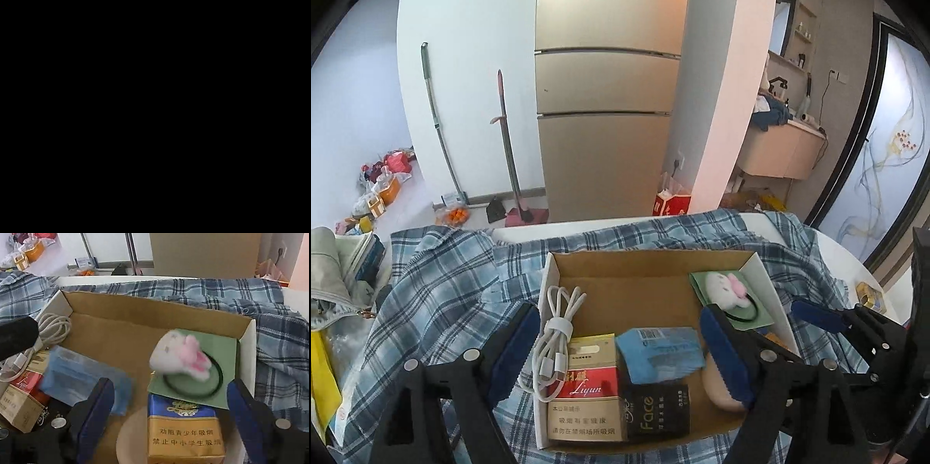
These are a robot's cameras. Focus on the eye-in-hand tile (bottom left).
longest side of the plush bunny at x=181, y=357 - 5cm
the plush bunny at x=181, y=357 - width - 3cm
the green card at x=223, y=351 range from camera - 20cm
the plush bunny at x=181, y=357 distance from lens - 16cm
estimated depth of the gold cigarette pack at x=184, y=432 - 13cm
